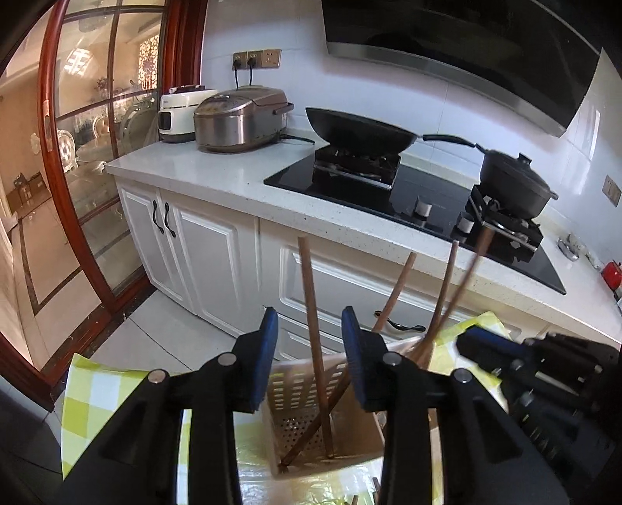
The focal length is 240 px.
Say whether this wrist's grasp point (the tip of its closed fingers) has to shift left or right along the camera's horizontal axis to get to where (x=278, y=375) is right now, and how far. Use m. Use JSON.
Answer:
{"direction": "left", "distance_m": 0.022}

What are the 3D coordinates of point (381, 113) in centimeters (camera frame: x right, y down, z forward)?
(26.4, -52.7, 74.6)

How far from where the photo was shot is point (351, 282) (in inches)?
19.77

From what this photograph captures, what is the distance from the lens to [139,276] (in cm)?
114.3

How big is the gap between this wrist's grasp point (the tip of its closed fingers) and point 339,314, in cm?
46.4

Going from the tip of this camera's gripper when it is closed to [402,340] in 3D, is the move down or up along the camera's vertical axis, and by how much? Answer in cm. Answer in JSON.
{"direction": "down", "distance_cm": 3.4}

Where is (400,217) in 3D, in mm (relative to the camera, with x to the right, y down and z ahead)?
(178, -76, 447)

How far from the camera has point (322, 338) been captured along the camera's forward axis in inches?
26.43

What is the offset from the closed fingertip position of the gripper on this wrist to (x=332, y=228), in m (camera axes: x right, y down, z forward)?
(0.039, -0.083, 0.284)

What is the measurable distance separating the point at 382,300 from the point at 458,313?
0.175 meters

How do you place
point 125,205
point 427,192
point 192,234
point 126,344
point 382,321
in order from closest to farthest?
1. point 382,321
2. point 427,192
3. point 192,234
4. point 125,205
5. point 126,344

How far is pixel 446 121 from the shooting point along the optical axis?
25.92 inches

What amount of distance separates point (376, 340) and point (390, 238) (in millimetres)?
320

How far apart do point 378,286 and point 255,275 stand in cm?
32.2

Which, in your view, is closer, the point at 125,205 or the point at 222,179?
the point at 222,179

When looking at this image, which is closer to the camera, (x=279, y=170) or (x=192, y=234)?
(x=279, y=170)

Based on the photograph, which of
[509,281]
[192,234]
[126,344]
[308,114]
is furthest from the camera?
[126,344]

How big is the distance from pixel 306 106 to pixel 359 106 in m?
0.215

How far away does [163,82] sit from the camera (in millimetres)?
797

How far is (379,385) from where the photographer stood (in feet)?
0.232

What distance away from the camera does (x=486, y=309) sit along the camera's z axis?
0.386 m

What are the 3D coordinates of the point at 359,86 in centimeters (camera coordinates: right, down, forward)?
(18.2, -62.9, 71.6)

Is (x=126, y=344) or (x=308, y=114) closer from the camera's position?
(x=308, y=114)

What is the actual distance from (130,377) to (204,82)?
128.7 centimetres

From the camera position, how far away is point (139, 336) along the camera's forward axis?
948 millimetres

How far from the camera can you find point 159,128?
768 mm

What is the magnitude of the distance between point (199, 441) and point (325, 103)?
999mm
